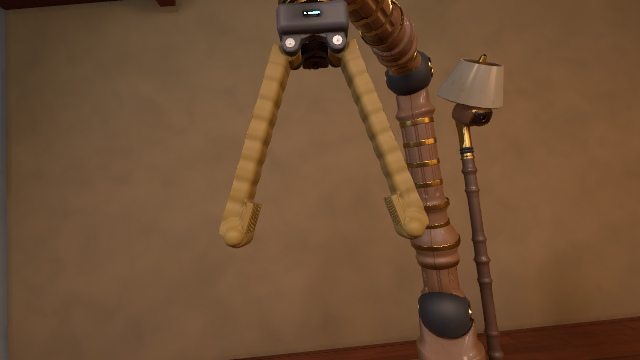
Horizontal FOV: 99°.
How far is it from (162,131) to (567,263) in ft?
12.782

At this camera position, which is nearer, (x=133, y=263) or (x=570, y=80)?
(x=133, y=263)

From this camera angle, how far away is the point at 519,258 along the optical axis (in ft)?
8.155

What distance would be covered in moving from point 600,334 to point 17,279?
4981 millimetres

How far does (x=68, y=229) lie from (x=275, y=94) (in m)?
3.175

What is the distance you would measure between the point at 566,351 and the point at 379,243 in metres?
1.550

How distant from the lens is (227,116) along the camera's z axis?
256.4 centimetres

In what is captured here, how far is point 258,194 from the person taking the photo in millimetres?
2510

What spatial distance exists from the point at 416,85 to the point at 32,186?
3.385 metres

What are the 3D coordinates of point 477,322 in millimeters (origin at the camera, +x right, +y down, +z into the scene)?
(1399, 1266, 2438)

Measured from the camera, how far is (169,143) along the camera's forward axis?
8.331ft

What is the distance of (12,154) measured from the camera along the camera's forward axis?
2518mm

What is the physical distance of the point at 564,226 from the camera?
251.2 cm

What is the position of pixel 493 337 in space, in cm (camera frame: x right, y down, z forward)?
(55.5, 50.4, 87.7)

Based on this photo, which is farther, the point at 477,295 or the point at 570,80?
the point at 570,80

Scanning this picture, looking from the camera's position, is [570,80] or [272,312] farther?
[570,80]

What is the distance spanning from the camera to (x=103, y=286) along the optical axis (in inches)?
95.81

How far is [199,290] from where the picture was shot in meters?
2.438

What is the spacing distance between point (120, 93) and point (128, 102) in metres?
0.117

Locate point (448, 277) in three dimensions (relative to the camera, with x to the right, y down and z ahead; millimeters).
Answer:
(362, 275, 774)

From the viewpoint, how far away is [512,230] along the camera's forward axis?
2.505 m
